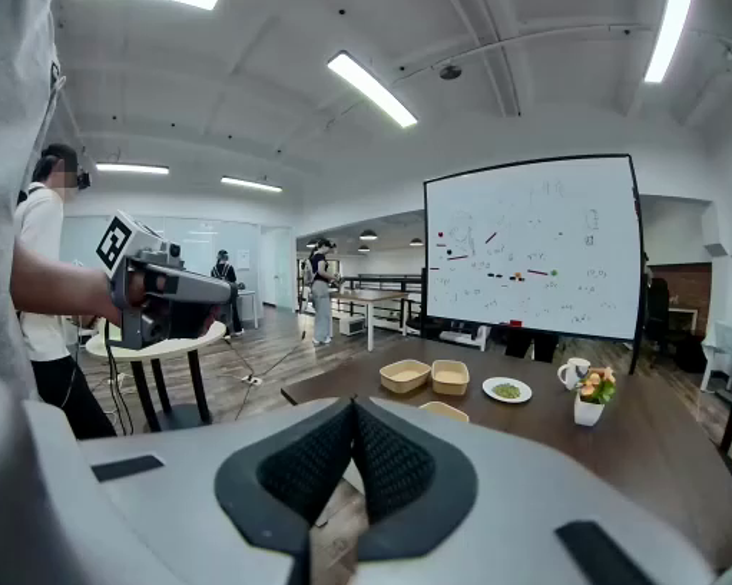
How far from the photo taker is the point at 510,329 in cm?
106.1

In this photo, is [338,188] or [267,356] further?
[338,188]

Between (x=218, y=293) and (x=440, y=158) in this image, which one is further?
(x=440, y=158)

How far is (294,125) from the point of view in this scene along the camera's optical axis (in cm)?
322.1

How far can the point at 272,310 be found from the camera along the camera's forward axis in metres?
5.744

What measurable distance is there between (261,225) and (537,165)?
557.5 cm

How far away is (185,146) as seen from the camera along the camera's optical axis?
9.597 ft

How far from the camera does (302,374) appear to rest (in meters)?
2.294

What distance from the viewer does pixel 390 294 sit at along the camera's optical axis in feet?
11.498

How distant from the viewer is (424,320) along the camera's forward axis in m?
1.437

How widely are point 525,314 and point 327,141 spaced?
14.806 feet

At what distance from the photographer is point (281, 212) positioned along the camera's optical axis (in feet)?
17.388

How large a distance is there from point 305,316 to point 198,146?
445.2cm

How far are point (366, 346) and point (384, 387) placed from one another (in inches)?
104.57

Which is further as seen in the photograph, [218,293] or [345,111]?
[345,111]

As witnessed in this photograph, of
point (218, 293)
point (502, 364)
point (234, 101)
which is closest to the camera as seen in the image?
point (218, 293)

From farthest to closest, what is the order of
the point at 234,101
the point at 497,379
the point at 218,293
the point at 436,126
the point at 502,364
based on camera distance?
the point at 436,126, the point at 234,101, the point at 502,364, the point at 497,379, the point at 218,293

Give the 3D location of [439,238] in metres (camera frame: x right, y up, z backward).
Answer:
(0.469, 0.342, -1.322)

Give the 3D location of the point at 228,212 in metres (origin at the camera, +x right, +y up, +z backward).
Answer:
(-3.221, 1.862, -4.342)

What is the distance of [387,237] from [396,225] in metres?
0.361

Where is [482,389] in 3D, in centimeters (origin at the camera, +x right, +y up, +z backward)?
(37.8, -31.5, -62.5)

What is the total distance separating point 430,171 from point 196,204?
15.948 feet

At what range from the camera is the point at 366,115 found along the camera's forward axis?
310.6cm
